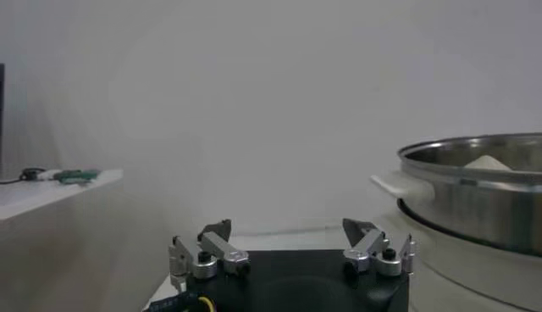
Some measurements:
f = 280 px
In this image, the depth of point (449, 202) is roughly 11.0 inches.
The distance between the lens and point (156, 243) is 28.6 inches.
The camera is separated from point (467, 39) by 23.5 inches.
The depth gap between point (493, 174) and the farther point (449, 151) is 8.5 inches.
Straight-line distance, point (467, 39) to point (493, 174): 19.7 inches.
